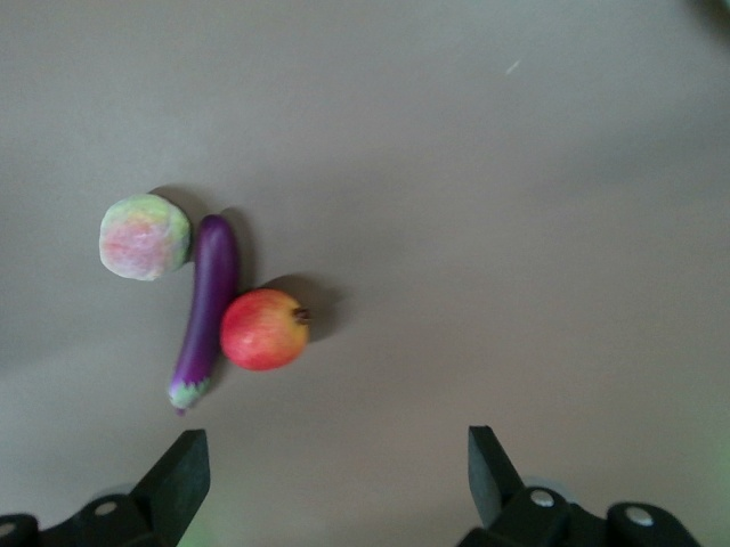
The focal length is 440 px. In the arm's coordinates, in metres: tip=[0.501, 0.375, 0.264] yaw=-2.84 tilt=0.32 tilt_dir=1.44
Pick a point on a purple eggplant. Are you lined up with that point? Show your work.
Purple eggplant: at (217, 251)
Spot straight below the gripper: (391, 229)
Offset right in the image: about -0.149 m
Offset up in the image: about -0.011 m
Image right, in the arm's axes = (cos(yaw), sin(yaw)) = (cos(-2.84), sin(-2.84)) = (-0.955, -0.297)
Image up, in the arm's axes = (-sin(yaw), cos(yaw)) = (0.297, -0.955)
Move = offset right * image right + offset up * image up = -0.149 * (-0.955, -0.297) + (-0.011) * (0.297, -0.955) = (0.139, 0.055) m
New position = tip + move = (0.501, 0.375) + (0.139, 0.055) = (0.640, 0.430) m
Length of the move = sqrt(0.139^2 + 0.055^2) = 0.149 m
Lined up (within 0.02 m)? 0.149 >= 0.02, so no
